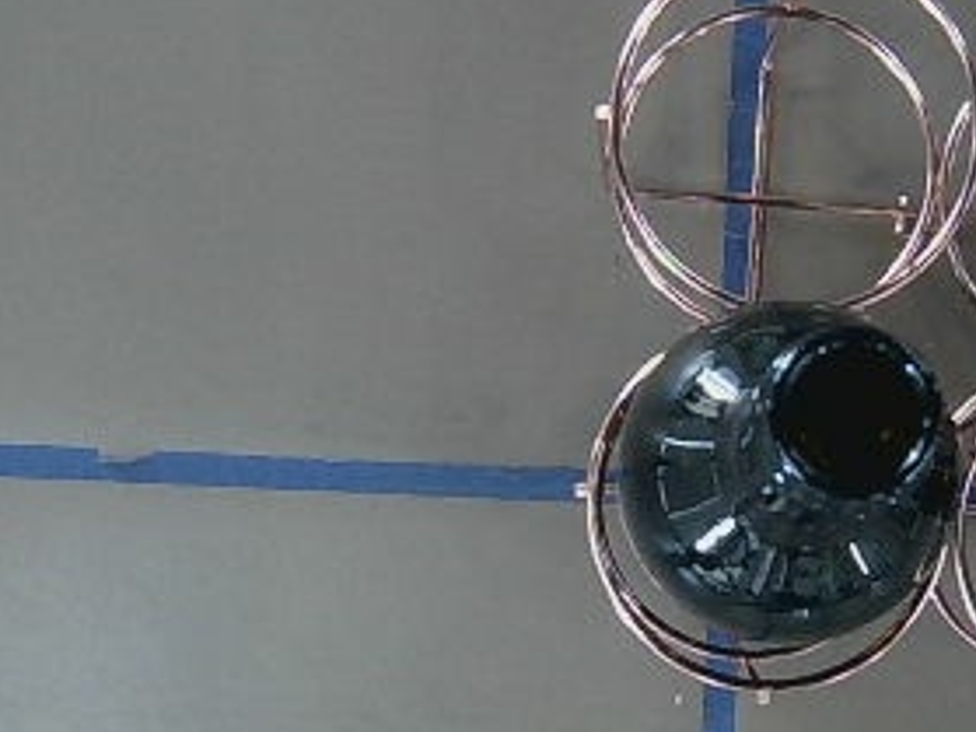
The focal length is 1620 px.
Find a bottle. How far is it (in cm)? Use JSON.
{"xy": [785, 443], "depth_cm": 23.7}
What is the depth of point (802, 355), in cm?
23.8
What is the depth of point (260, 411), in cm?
48.5
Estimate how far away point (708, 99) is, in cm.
48.2
